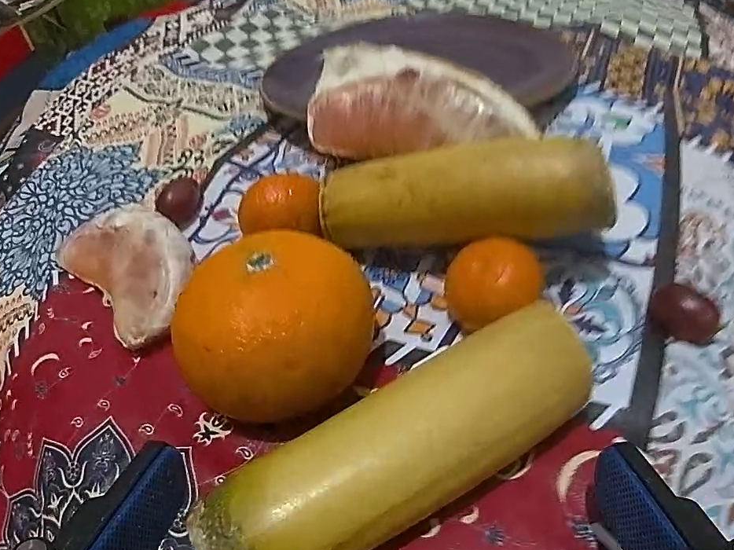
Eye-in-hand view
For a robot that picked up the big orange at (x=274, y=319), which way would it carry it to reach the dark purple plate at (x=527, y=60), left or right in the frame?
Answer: right
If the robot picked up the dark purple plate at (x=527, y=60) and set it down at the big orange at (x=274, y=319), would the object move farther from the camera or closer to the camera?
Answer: closer
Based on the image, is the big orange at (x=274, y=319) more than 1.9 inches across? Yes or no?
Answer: Yes
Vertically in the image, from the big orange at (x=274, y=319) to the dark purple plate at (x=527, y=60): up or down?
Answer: up
